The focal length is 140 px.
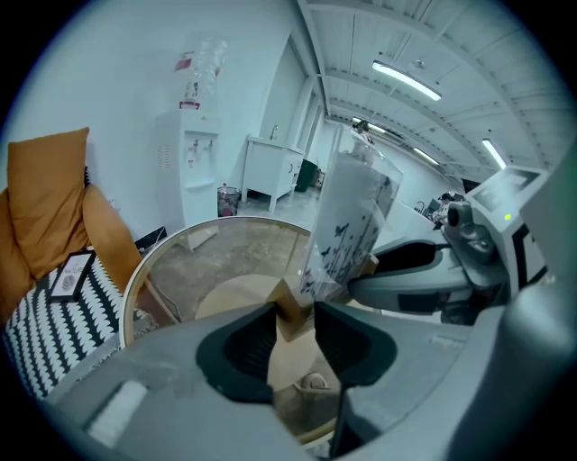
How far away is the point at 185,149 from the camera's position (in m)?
0.500

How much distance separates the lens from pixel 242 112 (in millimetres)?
1001

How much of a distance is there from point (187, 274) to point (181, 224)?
50.0cm

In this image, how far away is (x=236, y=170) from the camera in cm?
133.6

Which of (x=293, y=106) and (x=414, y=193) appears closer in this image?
(x=293, y=106)

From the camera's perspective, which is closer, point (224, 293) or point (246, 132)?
point (224, 293)

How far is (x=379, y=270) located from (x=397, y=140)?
5619 millimetres

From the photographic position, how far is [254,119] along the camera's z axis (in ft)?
3.957

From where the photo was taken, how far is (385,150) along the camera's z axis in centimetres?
368.3

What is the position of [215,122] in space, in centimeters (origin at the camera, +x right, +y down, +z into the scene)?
(-41.0, -61.4, 56.9)

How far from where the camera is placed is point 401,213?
7.620 feet

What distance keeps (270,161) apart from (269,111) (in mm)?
973

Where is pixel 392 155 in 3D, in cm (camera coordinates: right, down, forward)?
(350.1, -269.6, 366.2)

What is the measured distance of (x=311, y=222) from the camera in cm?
163.7

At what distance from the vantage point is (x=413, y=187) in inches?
151.03

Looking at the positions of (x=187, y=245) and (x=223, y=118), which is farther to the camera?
(x=223, y=118)

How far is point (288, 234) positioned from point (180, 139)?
0.661 m
